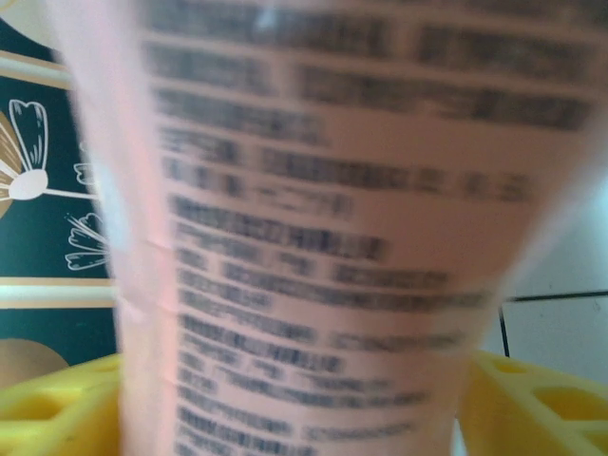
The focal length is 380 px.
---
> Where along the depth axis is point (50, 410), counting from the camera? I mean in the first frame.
Approximately 0.072 m
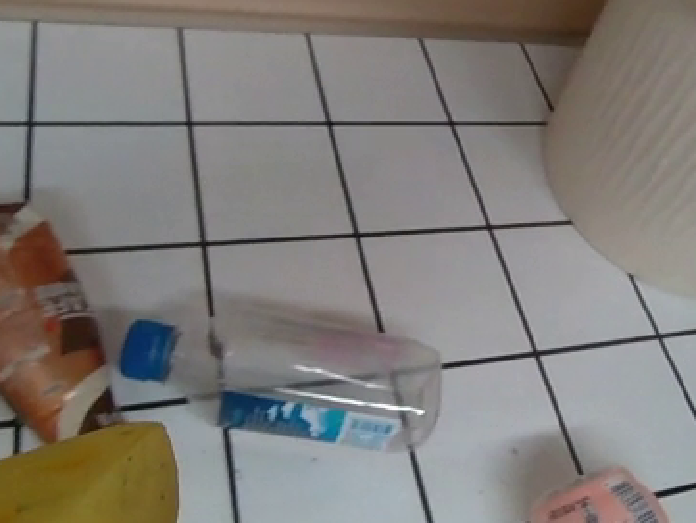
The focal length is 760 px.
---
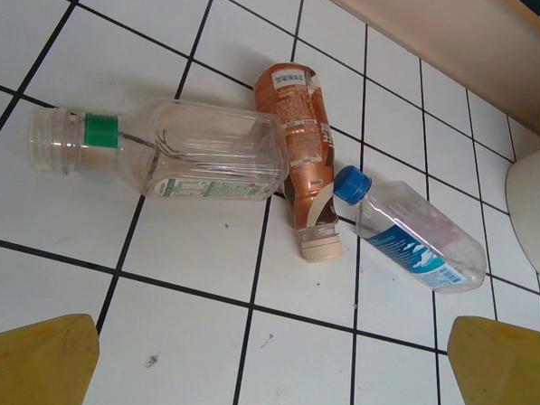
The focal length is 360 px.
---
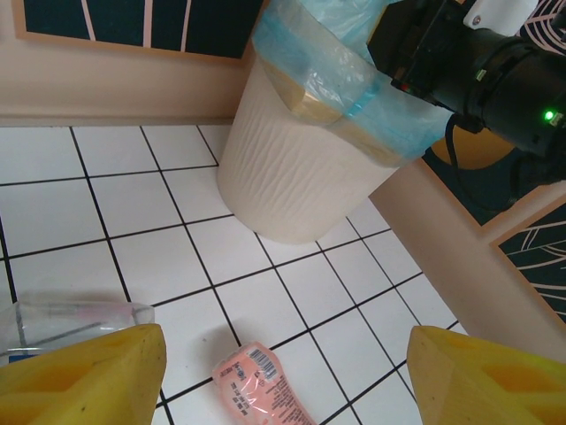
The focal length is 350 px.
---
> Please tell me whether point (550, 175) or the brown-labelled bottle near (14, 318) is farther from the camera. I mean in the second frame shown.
Point (550, 175)
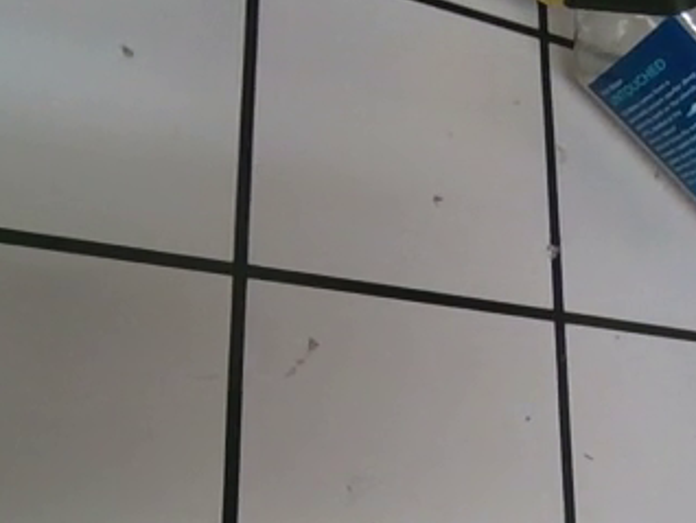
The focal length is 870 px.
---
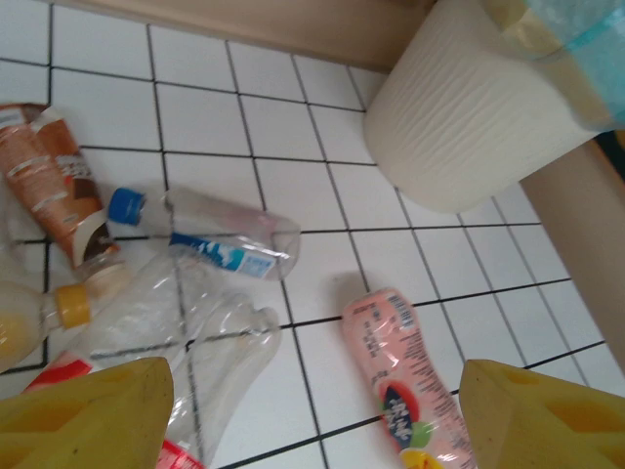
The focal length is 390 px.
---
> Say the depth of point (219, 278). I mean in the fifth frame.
Approximately 0.228 m
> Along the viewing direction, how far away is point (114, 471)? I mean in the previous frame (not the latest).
Approximately 0.203 m
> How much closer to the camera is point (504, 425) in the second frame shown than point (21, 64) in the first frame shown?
0.129 m
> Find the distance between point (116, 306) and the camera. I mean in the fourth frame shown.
Approximately 0.372 m
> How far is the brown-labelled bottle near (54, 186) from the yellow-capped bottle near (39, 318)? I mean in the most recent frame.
Approximately 0.098 m
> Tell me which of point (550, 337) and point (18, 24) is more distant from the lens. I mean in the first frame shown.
Point (18, 24)
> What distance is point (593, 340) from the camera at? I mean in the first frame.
Approximately 0.245 m
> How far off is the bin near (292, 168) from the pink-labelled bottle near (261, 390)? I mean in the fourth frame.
Approximately 0.249 m
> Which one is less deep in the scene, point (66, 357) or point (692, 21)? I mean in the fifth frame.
Point (66, 357)
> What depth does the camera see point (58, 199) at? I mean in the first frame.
Approximately 0.570 m
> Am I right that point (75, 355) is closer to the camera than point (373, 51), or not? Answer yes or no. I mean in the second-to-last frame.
Yes
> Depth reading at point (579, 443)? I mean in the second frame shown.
Approximately 0.465 m
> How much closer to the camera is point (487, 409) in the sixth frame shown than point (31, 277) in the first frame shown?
0.452 m
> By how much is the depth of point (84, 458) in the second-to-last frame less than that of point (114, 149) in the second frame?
0.310 m
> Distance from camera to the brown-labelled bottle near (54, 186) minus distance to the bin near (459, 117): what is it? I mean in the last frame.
Approximately -0.142 m
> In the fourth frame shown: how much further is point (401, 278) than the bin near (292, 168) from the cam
Approximately 0.179 m
